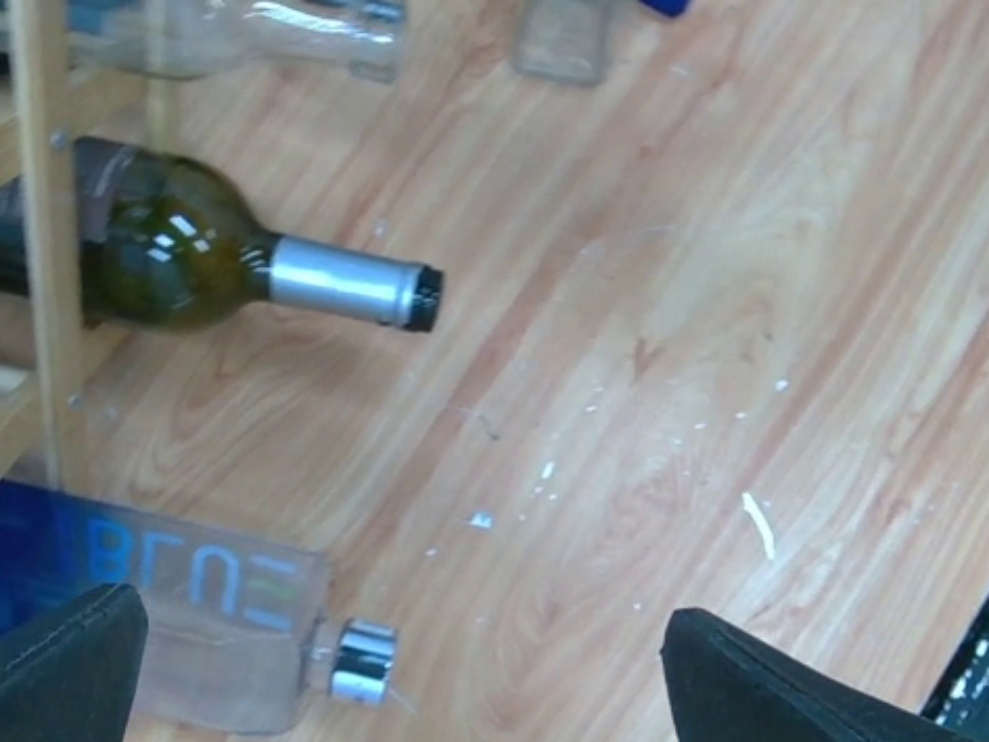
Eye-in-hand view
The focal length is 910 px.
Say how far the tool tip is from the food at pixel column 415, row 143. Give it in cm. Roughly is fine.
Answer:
not visible
